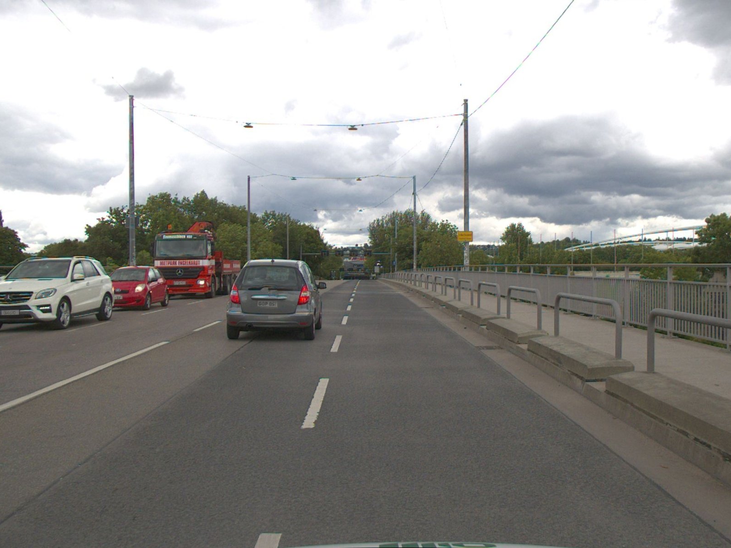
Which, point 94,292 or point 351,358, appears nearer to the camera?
point 351,358

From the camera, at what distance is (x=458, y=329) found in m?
18.3

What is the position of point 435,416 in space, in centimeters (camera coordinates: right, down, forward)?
(74, 144, 776)

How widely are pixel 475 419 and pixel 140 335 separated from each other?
426 inches

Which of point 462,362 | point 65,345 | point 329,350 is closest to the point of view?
point 462,362

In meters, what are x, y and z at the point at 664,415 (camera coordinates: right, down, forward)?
(2.77, 1.25, 6.72)

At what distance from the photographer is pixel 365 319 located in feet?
70.5

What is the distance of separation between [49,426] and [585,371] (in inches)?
239

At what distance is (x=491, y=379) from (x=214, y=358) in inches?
186

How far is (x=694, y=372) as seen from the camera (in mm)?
9492

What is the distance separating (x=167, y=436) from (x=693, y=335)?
9301 millimetres

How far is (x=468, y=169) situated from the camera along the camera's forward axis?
144ft

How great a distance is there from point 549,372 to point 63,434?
662 cm

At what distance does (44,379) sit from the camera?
10263 mm

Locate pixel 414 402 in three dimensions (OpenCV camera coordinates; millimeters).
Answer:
(567, 1414, 8542)

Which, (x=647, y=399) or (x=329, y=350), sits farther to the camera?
(x=329, y=350)

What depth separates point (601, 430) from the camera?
7143mm

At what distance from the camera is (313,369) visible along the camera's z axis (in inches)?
440

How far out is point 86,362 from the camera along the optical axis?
39.3 ft

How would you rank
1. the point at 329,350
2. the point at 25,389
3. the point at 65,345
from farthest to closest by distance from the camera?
1. the point at 65,345
2. the point at 329,350
3. the point at 25,389

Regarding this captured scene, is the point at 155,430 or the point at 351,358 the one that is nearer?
the point at 155,430

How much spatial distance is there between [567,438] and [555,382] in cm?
325

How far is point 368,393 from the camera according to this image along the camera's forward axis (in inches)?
359
